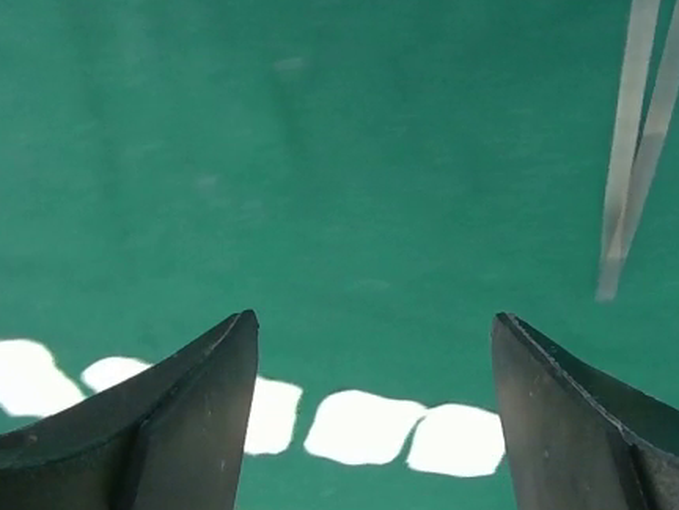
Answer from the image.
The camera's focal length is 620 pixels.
[request] Find the distance between the surface at (178, 52) and the camera. Use m.
[reply] 0.204 metres.
[request] Find the distance between the surface at (648, 181) and the camera. Use m.
[reply] 0.209 metres.
[request] Find the distance between the surface at (289, 114) and the camera. Use m.
[reply] 0.214 metres.
[request] Find the distance between the surface at (209, 295) and the camera. Use m.
[reply] 0.288 metres.
[request] Find the distance between the surface at (544, 485) and the camera. Use m.
[reply] 0.102 metres.
[request] Find the distance between the surface at (527, 410) and the camera. Use m.
[reply] 0.115 metres.
